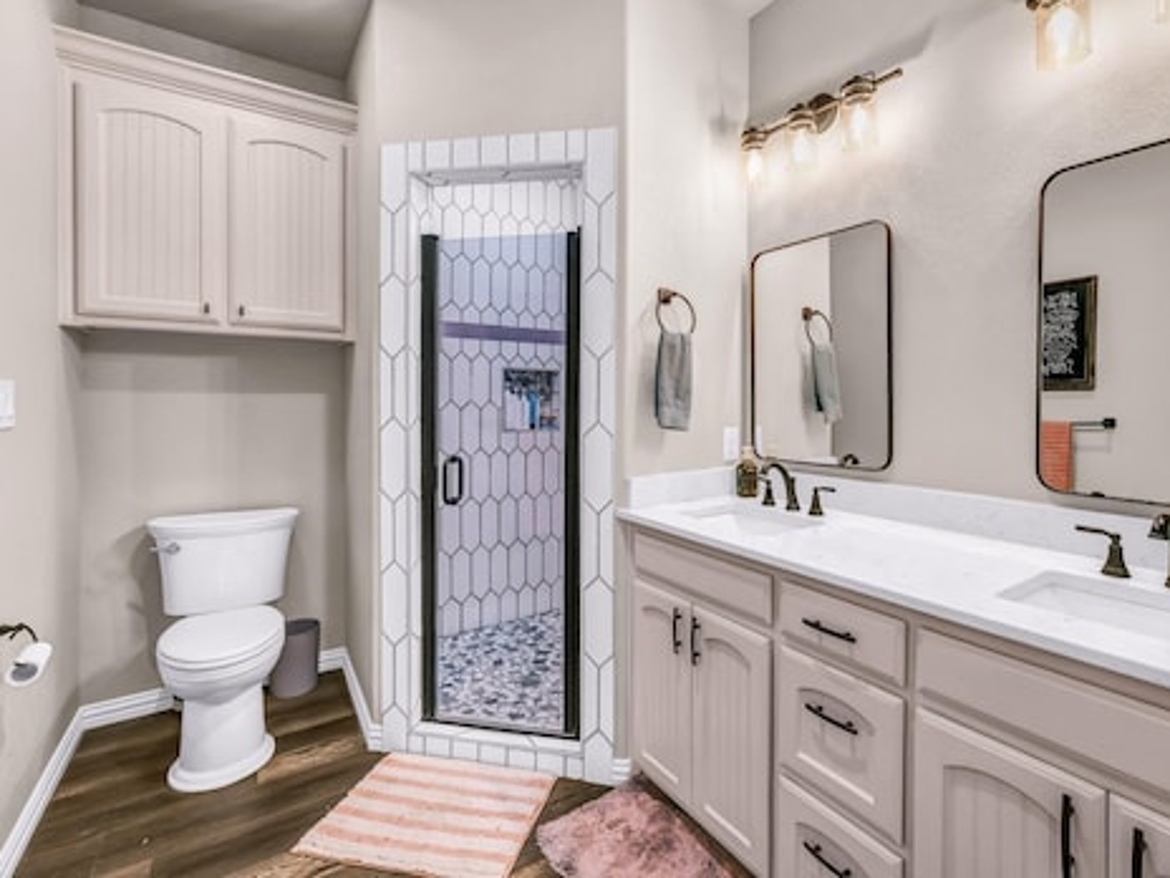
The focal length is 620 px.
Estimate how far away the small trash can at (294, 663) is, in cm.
261.3
